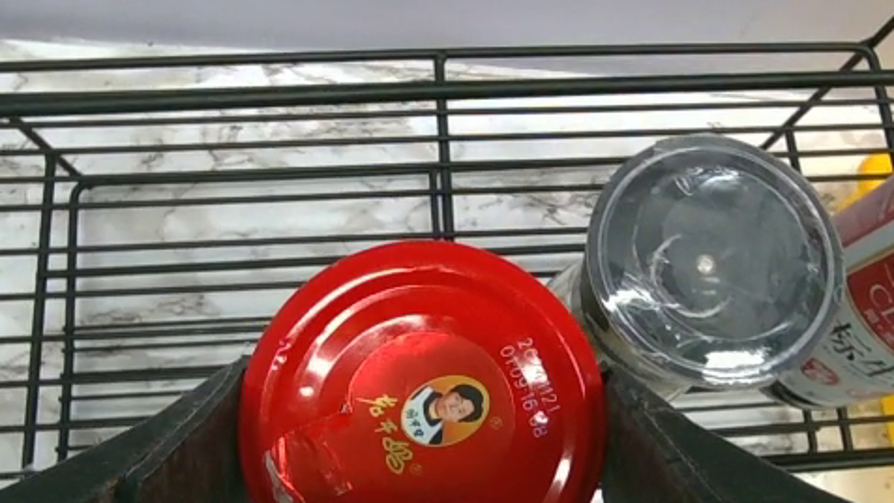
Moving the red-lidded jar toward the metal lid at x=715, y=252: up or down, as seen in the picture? Up.
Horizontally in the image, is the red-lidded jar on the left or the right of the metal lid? Left.
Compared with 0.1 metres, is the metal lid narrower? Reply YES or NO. YES.
